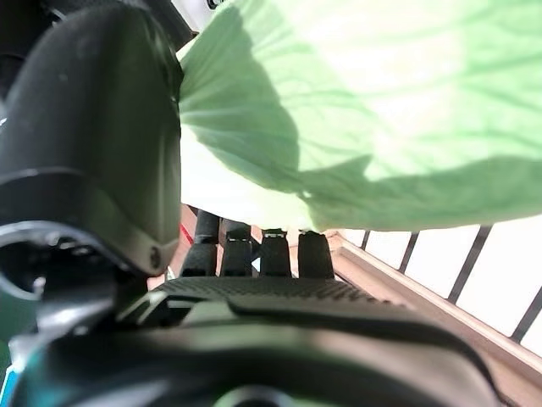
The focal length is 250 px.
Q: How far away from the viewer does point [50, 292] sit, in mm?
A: 53 mm.
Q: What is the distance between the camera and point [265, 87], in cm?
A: 9.3 cm.
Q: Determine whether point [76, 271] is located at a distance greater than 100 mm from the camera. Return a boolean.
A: False
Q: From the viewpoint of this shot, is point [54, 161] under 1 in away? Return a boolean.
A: False
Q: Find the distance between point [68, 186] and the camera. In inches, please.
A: 1.9 in.
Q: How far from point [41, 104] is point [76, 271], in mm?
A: 34 mm.
